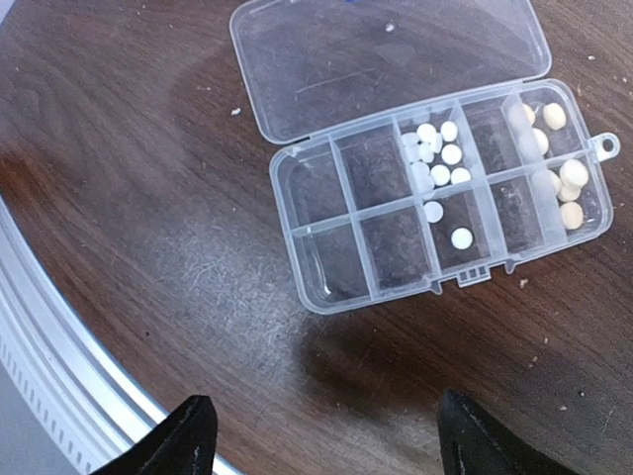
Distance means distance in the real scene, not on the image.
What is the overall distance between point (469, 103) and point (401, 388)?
12.0cm

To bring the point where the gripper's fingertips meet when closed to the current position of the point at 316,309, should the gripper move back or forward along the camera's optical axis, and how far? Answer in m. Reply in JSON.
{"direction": "forward", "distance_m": 0.037}

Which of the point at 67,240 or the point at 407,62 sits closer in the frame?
the point at 407,62

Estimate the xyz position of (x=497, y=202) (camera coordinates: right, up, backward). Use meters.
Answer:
(0.069, 0.013, -0.119)

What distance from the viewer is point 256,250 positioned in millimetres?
144

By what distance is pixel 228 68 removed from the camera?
15.4cm

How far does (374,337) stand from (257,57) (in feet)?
0.47

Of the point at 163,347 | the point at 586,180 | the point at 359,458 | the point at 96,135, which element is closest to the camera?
the point at 586,180

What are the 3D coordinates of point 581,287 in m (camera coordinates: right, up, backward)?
(0.111, -0.022, -0.112)

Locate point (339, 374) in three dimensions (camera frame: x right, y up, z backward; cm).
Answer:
(0.8, -5.9, -13.4)

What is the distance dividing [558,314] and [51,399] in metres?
0.32

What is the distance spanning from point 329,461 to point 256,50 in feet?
0.67

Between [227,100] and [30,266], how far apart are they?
0.20m

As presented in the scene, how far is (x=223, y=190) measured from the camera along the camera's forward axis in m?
0.15

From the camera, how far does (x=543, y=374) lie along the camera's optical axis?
0.373 feet

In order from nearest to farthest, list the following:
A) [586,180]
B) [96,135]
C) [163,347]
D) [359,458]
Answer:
[586,180] < [359,458] < [163,347] < [96,135]

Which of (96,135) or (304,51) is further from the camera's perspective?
(96,135)

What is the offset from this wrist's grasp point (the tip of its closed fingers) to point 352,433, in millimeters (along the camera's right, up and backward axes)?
(12, -34, -39)

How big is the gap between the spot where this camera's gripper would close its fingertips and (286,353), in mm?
50

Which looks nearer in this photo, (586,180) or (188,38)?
(586,180)

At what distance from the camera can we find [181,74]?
16.1 cm

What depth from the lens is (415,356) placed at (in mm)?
127

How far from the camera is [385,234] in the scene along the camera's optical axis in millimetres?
131

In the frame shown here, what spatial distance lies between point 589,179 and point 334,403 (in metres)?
0.14

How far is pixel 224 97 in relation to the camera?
6.02 inches

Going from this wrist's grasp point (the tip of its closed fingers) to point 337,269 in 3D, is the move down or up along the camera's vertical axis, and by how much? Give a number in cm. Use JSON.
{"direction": "up", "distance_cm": 4.0}

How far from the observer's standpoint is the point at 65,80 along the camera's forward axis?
19.0 cm
